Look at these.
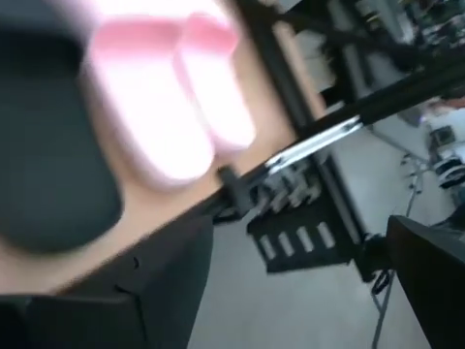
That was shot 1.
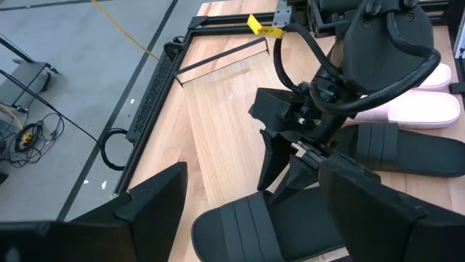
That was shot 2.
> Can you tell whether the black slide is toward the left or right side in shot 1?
left
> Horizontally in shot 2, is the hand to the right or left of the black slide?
left
